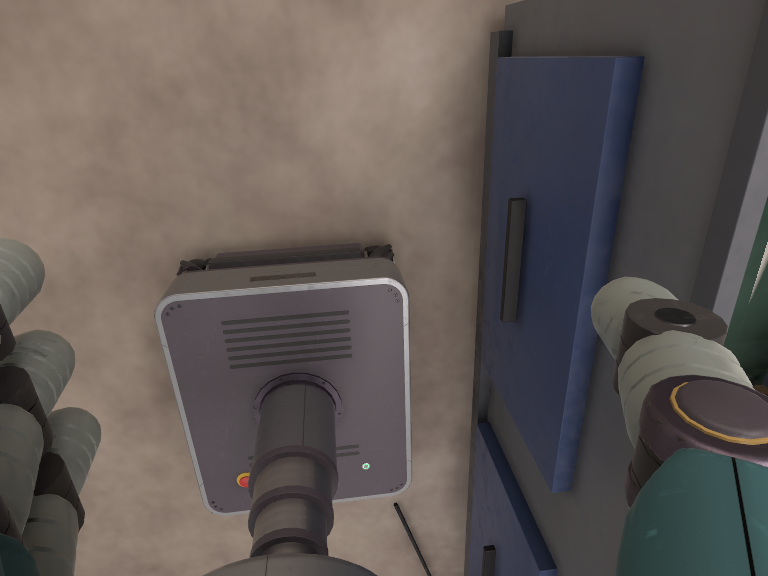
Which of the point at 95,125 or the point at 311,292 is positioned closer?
the point at 311,292

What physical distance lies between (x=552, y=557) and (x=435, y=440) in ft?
1.979

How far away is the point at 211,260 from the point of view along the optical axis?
1.168m

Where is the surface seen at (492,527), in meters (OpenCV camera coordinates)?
(0.297, 0.655, 1.358)

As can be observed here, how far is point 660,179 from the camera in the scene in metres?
0.607

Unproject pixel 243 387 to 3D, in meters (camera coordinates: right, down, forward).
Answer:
(-0.317, 0.224, 1.119)

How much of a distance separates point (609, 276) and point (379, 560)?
5.033 ft

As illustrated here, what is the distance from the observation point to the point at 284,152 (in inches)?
46.64

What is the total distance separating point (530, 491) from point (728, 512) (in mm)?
1168

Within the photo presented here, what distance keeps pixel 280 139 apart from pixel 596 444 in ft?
3.021

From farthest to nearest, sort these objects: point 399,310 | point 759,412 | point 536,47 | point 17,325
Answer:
point 17,325, point 399,310, point 536,47, point 759,412

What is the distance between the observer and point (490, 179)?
1160 millimetres

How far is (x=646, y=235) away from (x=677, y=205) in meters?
0.069

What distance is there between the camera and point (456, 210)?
1.295m

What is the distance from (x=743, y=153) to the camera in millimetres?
455

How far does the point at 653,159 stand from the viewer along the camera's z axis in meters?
0.617

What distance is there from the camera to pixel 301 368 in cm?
111.6

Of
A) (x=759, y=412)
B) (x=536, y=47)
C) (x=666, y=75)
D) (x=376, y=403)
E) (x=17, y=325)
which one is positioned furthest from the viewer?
(x=17, y=325)

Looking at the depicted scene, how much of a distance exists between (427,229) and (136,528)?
4.461 ft

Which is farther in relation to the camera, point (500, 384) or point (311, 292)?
point (500, 384)

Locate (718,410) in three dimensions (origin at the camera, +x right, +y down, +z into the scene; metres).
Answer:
(0.080, 0.029, 0.119)

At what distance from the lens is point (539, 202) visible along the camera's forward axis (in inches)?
34.47
